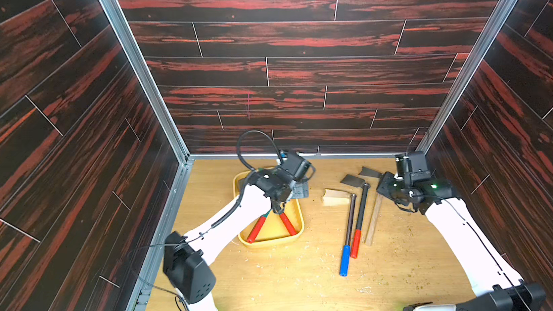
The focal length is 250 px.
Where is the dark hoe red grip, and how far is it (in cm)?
(347, 179), 106.9 cm
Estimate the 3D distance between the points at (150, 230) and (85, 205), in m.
0.351
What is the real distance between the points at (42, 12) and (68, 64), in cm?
10.8
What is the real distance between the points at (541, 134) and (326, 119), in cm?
67.4
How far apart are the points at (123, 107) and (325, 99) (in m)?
0.735
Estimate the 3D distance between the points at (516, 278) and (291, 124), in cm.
90.0
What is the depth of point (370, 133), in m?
1.145
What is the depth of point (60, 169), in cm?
59.9
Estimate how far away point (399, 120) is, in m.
1.093
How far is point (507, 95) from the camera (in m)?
0.748
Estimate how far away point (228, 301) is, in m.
0.822
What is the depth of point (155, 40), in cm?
83.2
